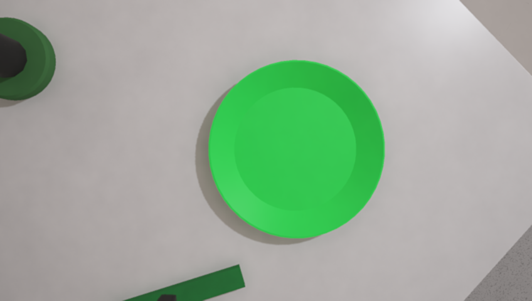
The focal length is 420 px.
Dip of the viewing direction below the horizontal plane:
85 deg
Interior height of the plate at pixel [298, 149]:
1.8cm
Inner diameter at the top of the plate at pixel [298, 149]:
20.4cm
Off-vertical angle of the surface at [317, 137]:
90 deg
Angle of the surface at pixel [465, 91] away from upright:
90 deg
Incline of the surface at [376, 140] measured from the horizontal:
33 deg
